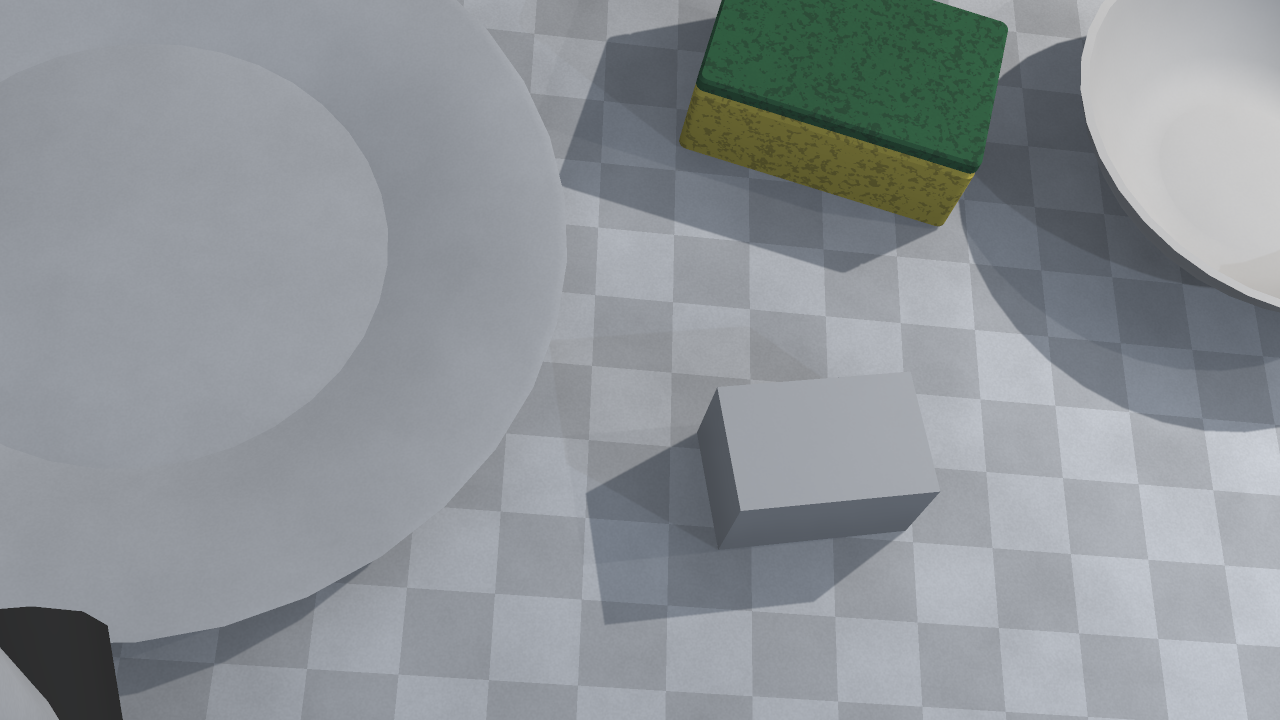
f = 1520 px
Estimate, in the real 3D scene, the distance from the block at (815, 459) to the spot at (503, 73). (in centimetres) No need to be exact. Say it as you would aloud.
Answer:
Sixteen centimetres
Going by depth from the camera, is the spot at (1249, 25) the nearer one relative to the spot at (1185, 686)?
Answer:
Nope
Please tell me the depth of the sponge at (851, 97) as seen from the camera. (in centimetres) No need to be exact. Say it as you would aloud.
Answer:
Forty-seven centimetres
depth of the block at (815, 459)
(in centimetres) No need to be exact. Say it as you would aloud.
Answer:
Forty-three centimetres
camera to the spot at (327, 371) distance pls
(in centimetres) No need to be exact. Say it as you would aloud.
Answer:
Forty-five centimetres
From where this photo was taken, how far away is the spot at (1060, 5), in centimetres? No need to be exact. Say it as you would aloud.
Answer:
Fifty-six centimetres
How far are the spot at (327, 371) and the sponge at (851, 97) from each other, in centimetres? No need to be exact. Say it as you would aloud.
Answer:
Eighteen centimetres
